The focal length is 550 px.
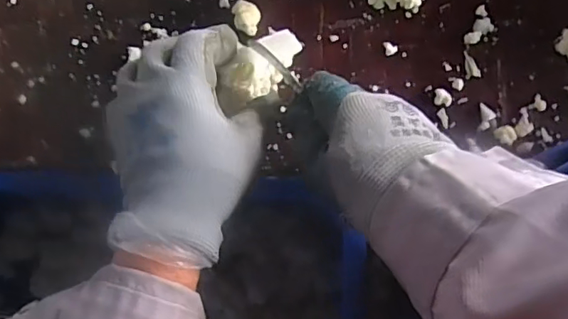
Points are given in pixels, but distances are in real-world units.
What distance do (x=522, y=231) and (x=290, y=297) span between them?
40.9cm

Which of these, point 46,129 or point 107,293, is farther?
point 46,129

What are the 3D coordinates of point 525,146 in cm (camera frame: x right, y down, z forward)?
(16.2, -0.9, 37.3)

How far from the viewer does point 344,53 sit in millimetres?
397

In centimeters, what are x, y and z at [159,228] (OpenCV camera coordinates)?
(-6.6, 3.7, 29.4)

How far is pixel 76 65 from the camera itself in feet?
1.375

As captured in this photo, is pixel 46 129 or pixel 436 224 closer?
pixel 436 224

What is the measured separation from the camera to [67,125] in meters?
0.417

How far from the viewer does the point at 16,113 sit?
16.66 inches

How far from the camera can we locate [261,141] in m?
0.334

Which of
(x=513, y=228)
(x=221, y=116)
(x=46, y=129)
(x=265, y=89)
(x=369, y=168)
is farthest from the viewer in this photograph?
(x=46, y=129)

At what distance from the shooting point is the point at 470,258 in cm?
24.6

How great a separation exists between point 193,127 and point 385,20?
0.171m

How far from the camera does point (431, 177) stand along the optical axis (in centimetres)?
27.1

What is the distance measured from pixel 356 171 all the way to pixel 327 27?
15.2 cm

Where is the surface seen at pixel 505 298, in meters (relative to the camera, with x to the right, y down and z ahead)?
(0.094, 0.059, 0.236)

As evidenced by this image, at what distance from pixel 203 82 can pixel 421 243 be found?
0.498 feet

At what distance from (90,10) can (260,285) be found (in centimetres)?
33.9

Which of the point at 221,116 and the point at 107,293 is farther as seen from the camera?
the point at 221,116

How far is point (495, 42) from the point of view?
38.4 cm

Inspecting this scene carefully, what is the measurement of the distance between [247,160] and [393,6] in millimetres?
161

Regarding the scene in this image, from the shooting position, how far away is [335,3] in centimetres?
40.2

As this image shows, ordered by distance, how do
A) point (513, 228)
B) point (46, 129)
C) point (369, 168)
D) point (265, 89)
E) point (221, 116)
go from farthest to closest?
point (46, 129) > point (265, 89) > point (221, 116) > point (369, 168) > point (513, 228)
